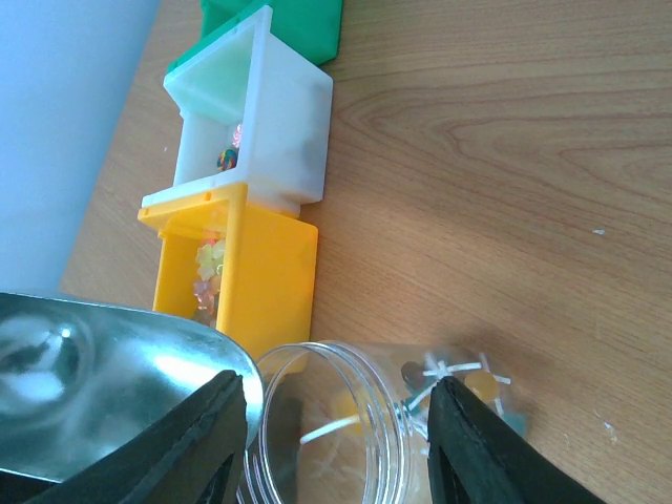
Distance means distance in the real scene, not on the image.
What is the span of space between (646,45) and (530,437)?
187mm

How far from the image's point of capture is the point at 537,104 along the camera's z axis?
214 mm

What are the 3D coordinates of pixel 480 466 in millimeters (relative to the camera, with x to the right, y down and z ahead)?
(22, 33, 62)

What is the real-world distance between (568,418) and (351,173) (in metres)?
0.196

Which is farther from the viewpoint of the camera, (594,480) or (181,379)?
(594,480)

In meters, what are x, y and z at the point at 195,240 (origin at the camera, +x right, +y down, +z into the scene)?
(-0.131, -0.010, 0.381)

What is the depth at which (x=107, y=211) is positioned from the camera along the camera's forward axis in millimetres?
619

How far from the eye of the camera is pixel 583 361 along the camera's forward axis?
0.178 meters

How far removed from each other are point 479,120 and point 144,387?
21.4cm

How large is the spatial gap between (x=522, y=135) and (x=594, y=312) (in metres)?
0.097

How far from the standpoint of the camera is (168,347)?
13.5 centimetres

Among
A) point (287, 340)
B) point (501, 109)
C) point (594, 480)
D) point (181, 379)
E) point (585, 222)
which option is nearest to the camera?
point (181, 379)

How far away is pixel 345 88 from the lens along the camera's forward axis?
0.316 meters

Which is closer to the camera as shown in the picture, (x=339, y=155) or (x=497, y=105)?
(x=497, y=105)

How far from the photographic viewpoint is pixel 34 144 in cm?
65.2

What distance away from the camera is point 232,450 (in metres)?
0.083

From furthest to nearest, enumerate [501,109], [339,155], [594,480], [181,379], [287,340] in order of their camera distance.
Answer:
[339,155] > [287,340] > [501,109] > [594,480] > [181,379]

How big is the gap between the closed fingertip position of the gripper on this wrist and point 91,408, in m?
0.096

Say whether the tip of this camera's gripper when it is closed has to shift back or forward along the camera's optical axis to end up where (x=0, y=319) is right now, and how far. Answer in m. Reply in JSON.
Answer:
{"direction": "forward", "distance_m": 0.048}

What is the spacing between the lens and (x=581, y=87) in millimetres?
201

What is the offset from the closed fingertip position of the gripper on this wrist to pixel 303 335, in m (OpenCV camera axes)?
(-0.023, 0.024, 0.186)

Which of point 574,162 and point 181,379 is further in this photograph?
point 574,162

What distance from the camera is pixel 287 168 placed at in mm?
275

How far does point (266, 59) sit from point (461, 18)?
126 millimetres

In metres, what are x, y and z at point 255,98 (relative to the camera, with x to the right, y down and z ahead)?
(-0.050, -0.094, 0.252)

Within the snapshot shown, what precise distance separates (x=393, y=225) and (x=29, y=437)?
7.97 inches

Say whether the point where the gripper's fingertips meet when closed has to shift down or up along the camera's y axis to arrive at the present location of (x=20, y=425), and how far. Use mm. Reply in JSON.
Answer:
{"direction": "down", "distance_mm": 26}
